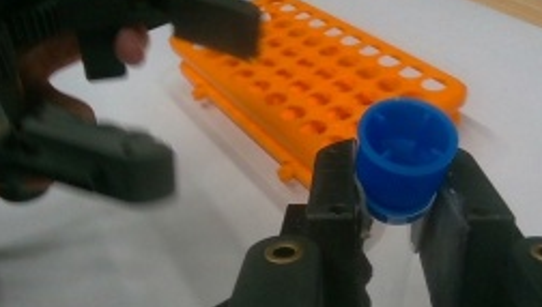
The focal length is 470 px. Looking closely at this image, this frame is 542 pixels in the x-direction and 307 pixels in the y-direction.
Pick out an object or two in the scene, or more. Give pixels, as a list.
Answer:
- blue-capped test tube (407,159)

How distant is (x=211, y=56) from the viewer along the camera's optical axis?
0.399 meters

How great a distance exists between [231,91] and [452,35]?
9.18 inches

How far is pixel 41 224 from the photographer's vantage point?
35.8 centimetres

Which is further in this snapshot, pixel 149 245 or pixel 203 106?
pixel 203 106

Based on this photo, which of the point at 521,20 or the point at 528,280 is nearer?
the point at 528,280

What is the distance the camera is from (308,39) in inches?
15.36

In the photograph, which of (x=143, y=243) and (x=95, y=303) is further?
(x=143, y=243)

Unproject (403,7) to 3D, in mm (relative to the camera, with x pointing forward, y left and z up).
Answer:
(497, -145, 161)

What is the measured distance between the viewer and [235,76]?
14.55 inches

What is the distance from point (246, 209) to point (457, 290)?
25.7cm

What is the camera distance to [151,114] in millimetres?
433

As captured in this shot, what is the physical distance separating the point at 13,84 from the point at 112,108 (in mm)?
296

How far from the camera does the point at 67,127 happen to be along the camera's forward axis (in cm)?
14.5

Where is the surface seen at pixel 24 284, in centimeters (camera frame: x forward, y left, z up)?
(32.0, 15.3, -8.3)

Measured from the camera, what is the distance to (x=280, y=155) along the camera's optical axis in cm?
33.1

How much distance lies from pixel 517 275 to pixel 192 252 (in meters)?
0.266

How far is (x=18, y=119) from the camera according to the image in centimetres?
15.3
